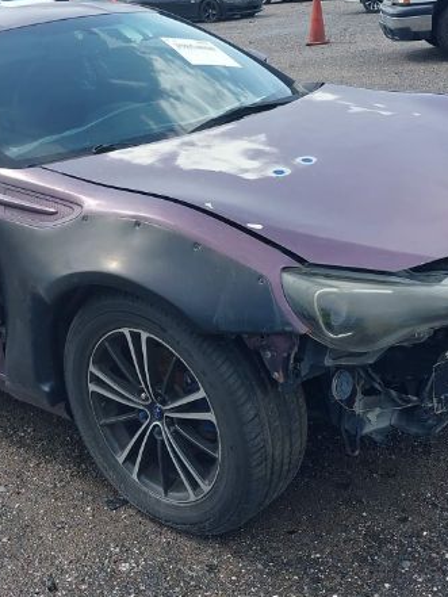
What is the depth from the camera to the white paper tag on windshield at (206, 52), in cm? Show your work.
Edges: (162, 37), (240, 66)
Actual span parallel to the image plane ≈ 37.3 cm
Span in pixels = √((240 - 162)² + (66 - 37)²) = 83 px
Focal length ≈ 910 px
Distance from the camera = focal length · actual span / span in pixels = 910 · 37.3 / 83 = 409.0 cm
